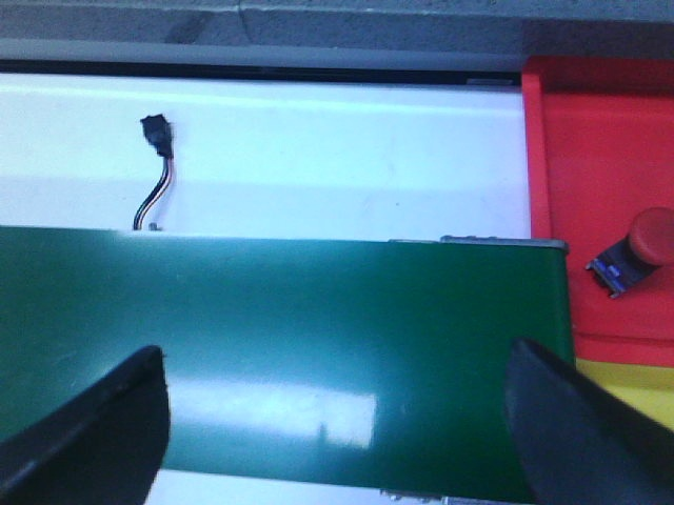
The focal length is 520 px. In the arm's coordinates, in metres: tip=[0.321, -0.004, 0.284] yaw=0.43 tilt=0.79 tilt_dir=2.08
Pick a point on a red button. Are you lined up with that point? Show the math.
Red button: at (651, 230)
Where the gripper would land if lowered vertically: (375, 440)
Gap right in the image: about 0.172 m
Gap up in the image: about 0.115 m
Image right, in the arm's axes = (cos(yaw), sin(yaw)) = (cos(0.43), sin(0.43)) = (0.909, 0.417)
Image up, in the arm's axes = (-sin(yaw), cos(yaw)) = (-0.417, 0.909)
Move = gap right * image right + gap up * image up = 0.172 * (0.909, 0.417) + 0.115 * (-0.417, 0.909) = (0.108, 0.176) m
New position = tip + move = (0.321, -0.004) + (0.108, 0.176) = (0.429, 0.172) m
Length of the move = sqrt(0.108^2 + 0.176^2) = 0.206 m
Lined up (within 0.02 m)? 0.206 >= 0.02, so no
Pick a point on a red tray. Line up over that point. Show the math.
Red tray: at (600, 115)
Where the gripper would land if lowered vertically: (375, 440)
Gap right in the image: about 0.197 m
Gap up in the image: about 0.255 m
Image right, in the arm's axes = (cos(yaw), sin(yaw)) = (cos(0.43), sin(0.43)) = (0.909, 0.417)
Image up, in the arm's axes = (-sin(yaw), cos(yaw)) = (-0.417, 0.909)
Move = gap right * image right + gap up * image up = 0.197 * (0.909, 0.417) + 0.255 * (-0.417, 0.909) = (0.073, 0.314) m
New position = tip + move = (0.321, -0.004) + (0.073, 0.314) = (0.394, 0.310) m
Length of the move = sqrt(0.073^2 + 0.314^2) = 0.322 m
Lined up before the move (within 0.02 m)? 0.322 >= 0.02, so no
